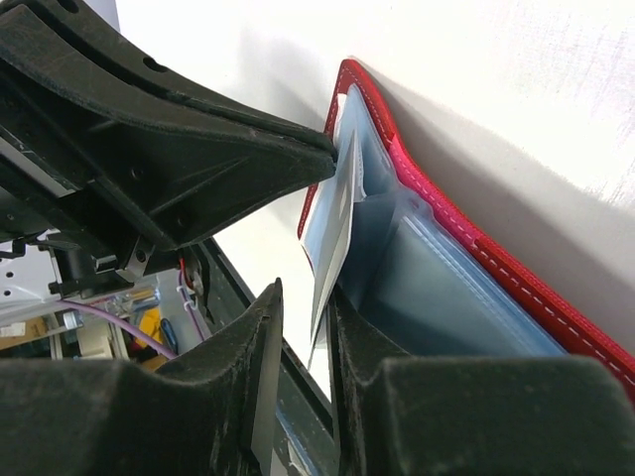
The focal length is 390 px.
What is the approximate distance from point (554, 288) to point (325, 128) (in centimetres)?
11.2

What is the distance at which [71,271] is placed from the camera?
411 mm

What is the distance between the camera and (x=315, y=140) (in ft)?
0.539

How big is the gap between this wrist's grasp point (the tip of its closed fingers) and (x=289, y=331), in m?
0.139

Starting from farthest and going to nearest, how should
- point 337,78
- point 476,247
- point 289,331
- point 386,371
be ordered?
point 289,331, point 337,78, point 476,247, point 386,371

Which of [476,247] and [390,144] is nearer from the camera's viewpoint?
[476,247]

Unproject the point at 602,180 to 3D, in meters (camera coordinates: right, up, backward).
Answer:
(0.067, 0.014, -0.091)

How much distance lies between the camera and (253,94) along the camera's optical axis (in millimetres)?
236

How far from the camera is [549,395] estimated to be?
0.106 ft

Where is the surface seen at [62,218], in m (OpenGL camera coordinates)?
(-0.097, 0.008, -0.145)

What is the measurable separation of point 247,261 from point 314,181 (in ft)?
0.539

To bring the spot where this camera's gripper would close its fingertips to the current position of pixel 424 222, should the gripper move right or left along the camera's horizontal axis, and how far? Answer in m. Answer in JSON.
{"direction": "right", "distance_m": 0.039}

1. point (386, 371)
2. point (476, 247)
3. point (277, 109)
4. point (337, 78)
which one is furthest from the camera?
point (277, 109)

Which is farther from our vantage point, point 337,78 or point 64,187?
point 337,78

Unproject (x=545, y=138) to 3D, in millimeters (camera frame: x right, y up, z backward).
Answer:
(58, 26, -100)

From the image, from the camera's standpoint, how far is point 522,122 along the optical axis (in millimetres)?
104

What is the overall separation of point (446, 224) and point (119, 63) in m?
0.127

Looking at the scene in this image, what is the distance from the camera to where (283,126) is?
0.526 feet

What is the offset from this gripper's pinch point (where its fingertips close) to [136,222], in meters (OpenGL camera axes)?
(-0.070, 0.027, -0.011)

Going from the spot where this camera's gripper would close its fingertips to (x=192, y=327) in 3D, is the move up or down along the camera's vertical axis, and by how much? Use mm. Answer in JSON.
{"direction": "down", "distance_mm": 115}

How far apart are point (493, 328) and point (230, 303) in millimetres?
323

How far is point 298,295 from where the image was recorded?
0.830 feet

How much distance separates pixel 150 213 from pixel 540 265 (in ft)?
0.464

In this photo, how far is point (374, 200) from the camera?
0.134 meters

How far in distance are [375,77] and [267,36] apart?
0.092m

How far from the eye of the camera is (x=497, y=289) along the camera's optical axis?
10.6 cm

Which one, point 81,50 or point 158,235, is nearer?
point 81,50
